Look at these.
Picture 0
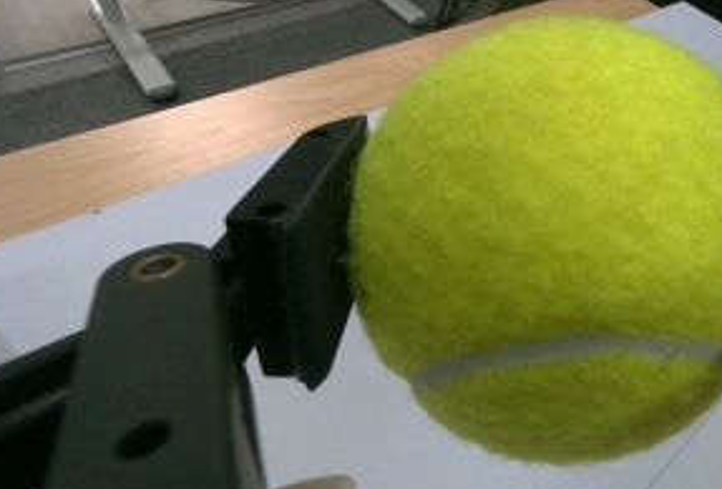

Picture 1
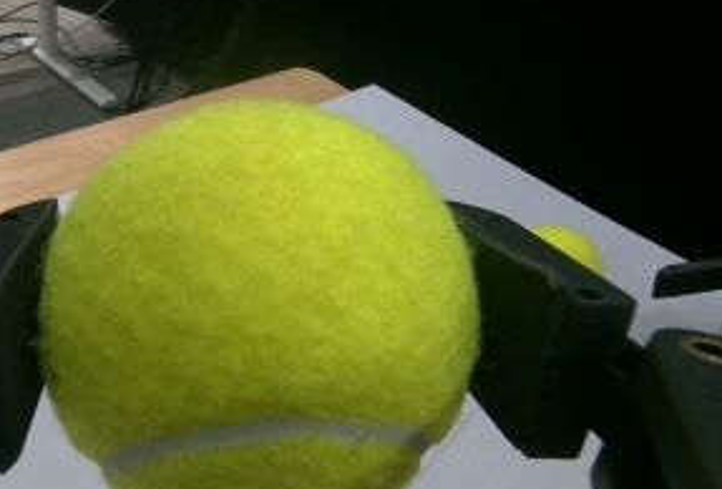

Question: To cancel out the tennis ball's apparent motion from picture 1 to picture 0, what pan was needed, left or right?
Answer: Right

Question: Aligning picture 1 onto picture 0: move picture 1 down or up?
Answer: Up

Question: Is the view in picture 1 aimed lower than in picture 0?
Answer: No

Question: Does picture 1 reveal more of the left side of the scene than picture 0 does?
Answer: No

